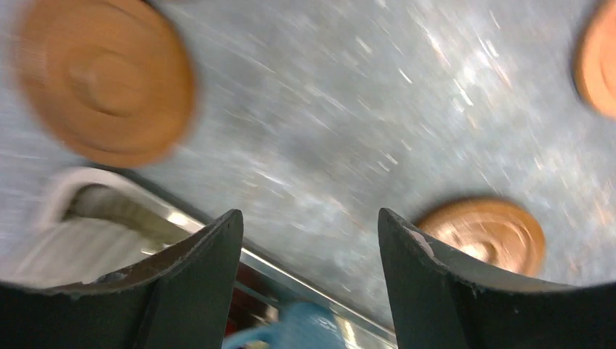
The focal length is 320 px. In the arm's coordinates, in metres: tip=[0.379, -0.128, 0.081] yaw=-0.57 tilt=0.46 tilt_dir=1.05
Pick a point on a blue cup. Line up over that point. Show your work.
Blue cup: at (305, 331)
Spot straight below the gripper: (312, 159)
Error right in the picture ≈ -0.006 m
Error up in the picture ≈ -0.124 m
Picture right, in the arm's axes = (cos(yaw), sin(yaw)) = (cos(-0.57), sin(-0.57)) = (0.842, -0.540)
Picture up, in the arm's axes = (-sin(yaw), cos(yaw)) = (0.540, 0.842)
Move = error right · picture right + error up · picture up = -0.006 · (0.842, -0.540) + (-0.124) · (0.540, 0.842) = (-0.072, -0.101) m
Goal = tip + move = (0.379, -0.128) + (-0.072, -0.101) = (0.307, -0.229) m
Length of the move = √((-0.072)² + (-0.101)²) = 0.124 m
Lined up before moving (within 0.02 m)? 0.124 ≥ 0.02, so no
